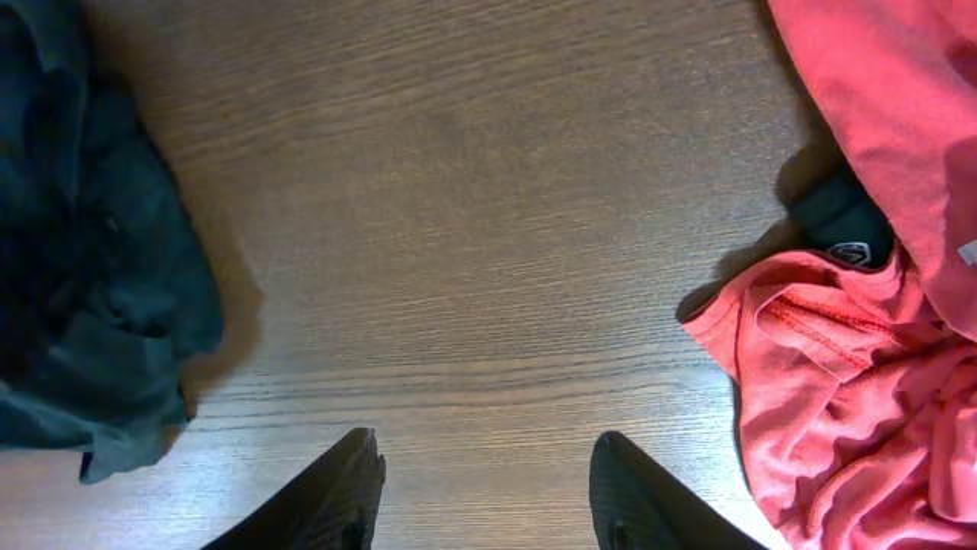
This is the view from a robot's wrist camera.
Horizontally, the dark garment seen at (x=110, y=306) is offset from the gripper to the left.
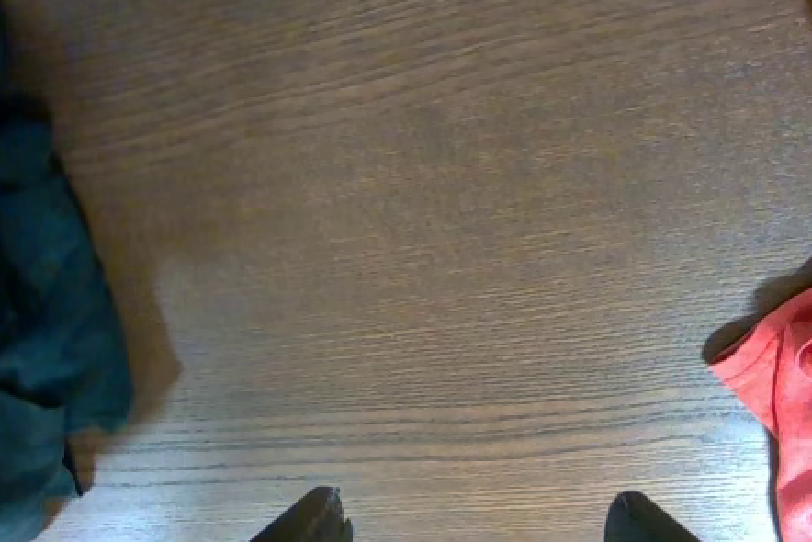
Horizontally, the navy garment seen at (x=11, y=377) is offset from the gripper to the left.
